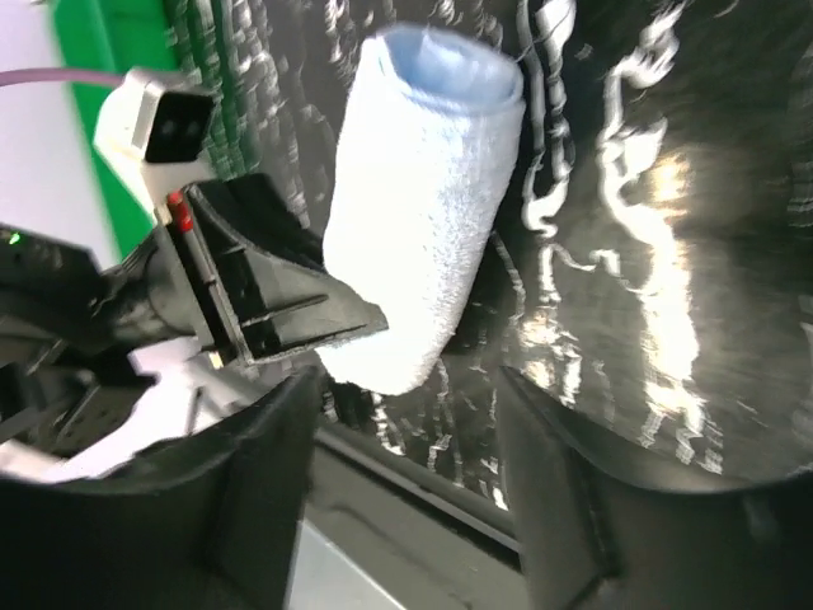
Q1. Quick one: is the towel under 1 inch wide? (Y/N)
A1. N.

Q2. Okay, and how long is the towel?
A2. 7.4 inches.

Q3. For this image, determine the depth of the towel.
A3. 7.3 inches.

